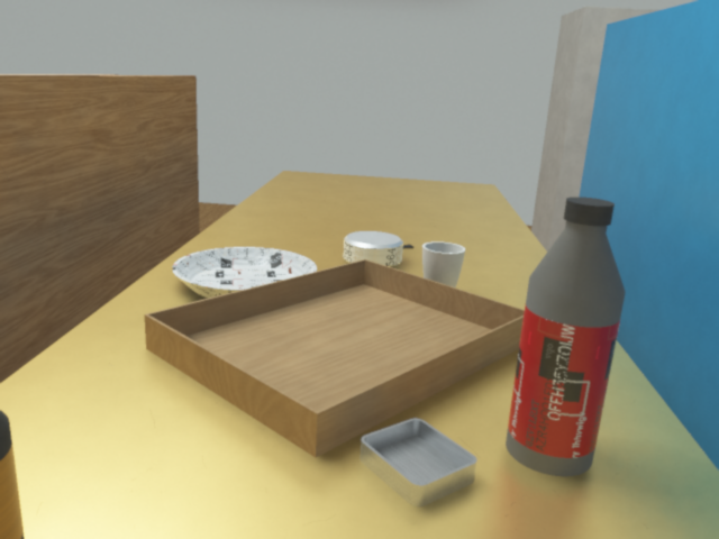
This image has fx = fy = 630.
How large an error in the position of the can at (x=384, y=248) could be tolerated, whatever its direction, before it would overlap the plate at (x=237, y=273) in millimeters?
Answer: 78 millimetres
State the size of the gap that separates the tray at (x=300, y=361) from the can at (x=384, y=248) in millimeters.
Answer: 69 millimetres
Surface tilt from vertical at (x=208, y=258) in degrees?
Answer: 43°
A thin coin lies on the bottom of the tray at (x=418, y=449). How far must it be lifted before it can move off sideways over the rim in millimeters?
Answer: 14 millimetres
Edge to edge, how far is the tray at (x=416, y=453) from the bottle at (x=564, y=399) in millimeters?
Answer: 41 millimetres
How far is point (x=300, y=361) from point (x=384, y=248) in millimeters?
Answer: 318 millimetres
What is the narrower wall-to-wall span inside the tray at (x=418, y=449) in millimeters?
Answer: 52 millimetres
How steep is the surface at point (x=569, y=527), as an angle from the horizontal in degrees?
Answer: 0°
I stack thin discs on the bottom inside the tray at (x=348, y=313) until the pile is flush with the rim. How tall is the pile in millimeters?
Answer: 33 millimetres
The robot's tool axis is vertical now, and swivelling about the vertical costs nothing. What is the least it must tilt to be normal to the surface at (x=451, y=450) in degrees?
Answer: 88°
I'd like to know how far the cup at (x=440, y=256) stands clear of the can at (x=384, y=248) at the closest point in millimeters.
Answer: 97 millimetres
